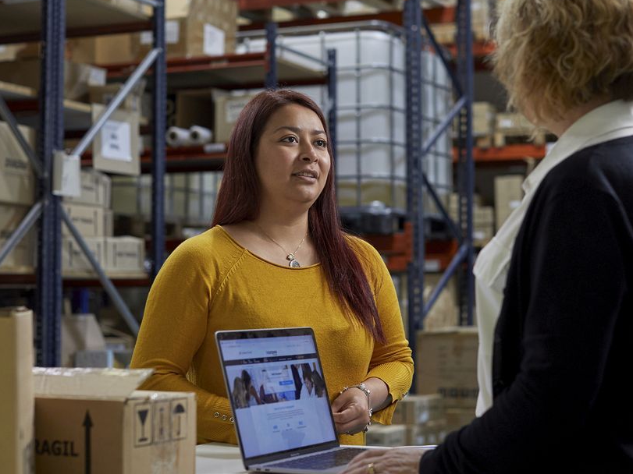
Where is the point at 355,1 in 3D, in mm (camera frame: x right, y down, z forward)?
(370, -2236, 9721)

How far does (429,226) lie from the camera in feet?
25.5

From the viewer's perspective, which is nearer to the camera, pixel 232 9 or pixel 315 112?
pixel 315 112

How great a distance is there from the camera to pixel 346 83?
7.17 metres

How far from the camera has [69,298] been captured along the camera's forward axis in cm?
683

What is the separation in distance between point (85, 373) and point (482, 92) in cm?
990

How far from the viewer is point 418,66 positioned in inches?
248

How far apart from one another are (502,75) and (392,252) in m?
5.34

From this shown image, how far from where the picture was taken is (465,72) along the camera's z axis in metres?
7.36

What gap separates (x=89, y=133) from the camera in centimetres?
500

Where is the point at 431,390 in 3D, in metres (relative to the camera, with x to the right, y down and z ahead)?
(0.66, 0.89, 5.92)

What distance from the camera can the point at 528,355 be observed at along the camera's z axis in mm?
1404

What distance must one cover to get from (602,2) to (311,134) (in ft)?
4.08

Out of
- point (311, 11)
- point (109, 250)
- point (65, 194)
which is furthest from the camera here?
point (311, 11)

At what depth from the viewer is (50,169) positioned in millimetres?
4693

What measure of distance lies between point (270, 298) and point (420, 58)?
4.13 meters

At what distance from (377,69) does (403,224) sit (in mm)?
1269

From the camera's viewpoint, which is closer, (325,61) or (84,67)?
(84,67)

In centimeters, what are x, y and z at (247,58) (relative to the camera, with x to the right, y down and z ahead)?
(-44, -115, 667)

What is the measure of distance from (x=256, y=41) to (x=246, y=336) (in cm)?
797

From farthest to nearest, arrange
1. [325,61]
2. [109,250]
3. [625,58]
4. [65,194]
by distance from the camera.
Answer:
[325,61]
[109,250]
[65,194]
[625,58]

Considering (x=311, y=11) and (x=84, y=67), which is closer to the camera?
(x=84, y=67)

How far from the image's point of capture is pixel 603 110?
1.50 metres
